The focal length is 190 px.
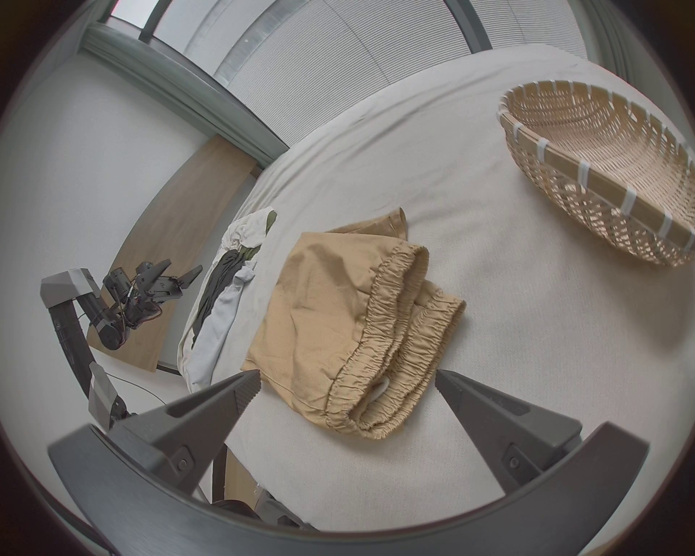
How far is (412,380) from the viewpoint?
0.129 meters

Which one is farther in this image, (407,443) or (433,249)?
(433,249)

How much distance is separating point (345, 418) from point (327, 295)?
5.28 inches

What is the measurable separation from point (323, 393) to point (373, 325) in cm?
6.7

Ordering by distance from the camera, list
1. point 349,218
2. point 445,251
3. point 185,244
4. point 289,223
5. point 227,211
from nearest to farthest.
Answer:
point 445,251
point 349,218
point 289,223
point 185,244
point 227,211

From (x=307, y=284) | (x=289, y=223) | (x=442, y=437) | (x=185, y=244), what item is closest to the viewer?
(x=442, y=437)

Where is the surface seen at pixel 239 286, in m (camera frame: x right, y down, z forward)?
(-0.291, 0.020, 0.469)

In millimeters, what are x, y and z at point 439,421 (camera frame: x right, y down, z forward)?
(74, 113, 117)

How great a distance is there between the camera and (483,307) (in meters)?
0.134

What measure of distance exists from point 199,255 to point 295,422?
3.531 ft

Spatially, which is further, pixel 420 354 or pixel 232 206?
pixel 232 206

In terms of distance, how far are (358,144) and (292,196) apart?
9.64 inches

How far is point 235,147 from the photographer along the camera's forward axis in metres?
1.075

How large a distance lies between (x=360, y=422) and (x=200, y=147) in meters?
1.581

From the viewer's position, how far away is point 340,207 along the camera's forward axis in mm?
341

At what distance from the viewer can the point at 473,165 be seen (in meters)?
0.196

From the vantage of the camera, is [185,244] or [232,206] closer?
[185,244]

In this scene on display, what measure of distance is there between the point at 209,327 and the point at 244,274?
0.661 ft

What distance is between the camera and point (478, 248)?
15.4 cm

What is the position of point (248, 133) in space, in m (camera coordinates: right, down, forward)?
(-0.660, -0.985, 0.976)

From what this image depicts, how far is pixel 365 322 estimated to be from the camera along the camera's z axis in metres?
0.165

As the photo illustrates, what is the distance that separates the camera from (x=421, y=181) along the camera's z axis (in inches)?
9.51

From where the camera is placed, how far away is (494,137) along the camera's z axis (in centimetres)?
19.0
